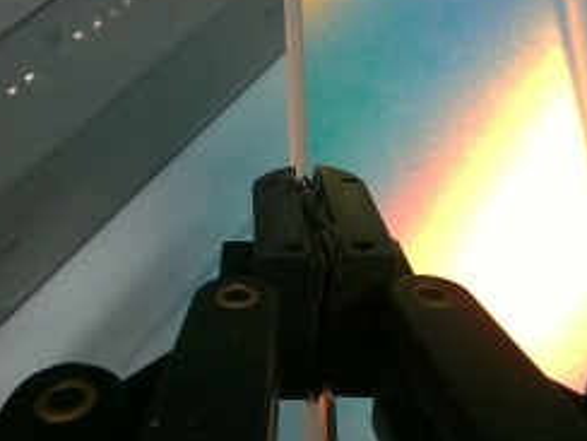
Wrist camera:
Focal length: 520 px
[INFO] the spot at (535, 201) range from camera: 14 cm
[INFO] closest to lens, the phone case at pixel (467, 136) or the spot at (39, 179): the phone case at pixel (467, 136)
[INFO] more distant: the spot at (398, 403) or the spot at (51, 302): the spot at (51, 302)
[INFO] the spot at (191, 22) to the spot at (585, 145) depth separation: 8 cm
